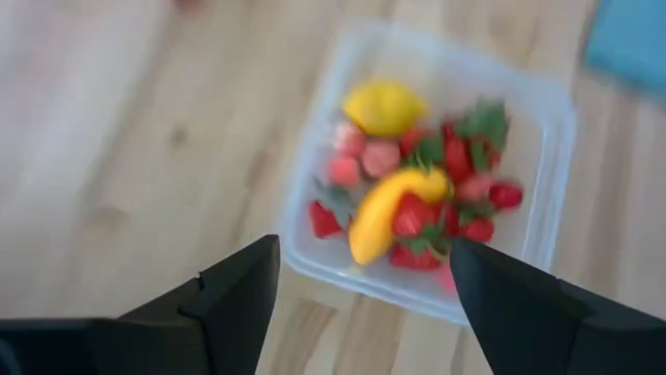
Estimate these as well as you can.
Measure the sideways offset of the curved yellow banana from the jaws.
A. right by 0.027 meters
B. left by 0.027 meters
A.
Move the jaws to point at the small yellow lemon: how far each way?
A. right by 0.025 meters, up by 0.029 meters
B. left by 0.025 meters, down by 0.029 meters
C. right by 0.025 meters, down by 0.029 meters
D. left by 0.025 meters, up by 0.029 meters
A.
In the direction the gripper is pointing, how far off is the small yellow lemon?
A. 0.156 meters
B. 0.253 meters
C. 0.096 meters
A.
